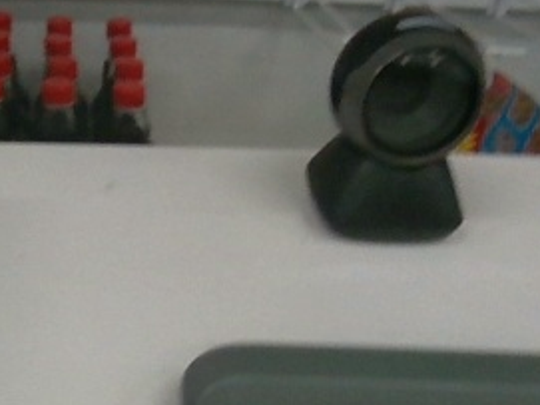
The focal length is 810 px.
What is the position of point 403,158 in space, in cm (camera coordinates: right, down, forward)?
(8.0, -2.6, 51.0)

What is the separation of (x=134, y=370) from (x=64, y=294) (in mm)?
73

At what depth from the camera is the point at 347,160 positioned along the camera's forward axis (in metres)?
0.524

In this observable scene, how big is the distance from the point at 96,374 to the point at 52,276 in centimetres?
8.7

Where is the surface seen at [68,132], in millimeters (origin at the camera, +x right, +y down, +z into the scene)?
(-198, -69, 783)

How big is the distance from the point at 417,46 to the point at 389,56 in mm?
18

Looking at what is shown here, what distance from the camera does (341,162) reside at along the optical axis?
1.731 ft

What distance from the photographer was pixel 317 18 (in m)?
1.054

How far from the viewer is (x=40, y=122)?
2.560 ft

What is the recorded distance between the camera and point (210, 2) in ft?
3.335

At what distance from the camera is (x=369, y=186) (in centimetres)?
51.8

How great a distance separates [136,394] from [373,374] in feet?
0.389

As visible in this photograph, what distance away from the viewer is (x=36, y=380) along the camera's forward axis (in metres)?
0.374

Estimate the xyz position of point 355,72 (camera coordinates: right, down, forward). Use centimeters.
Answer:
(4.8, -7.4, 48.7)

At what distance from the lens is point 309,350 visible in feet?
1.307

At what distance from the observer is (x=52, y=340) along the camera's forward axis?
40.0 cm
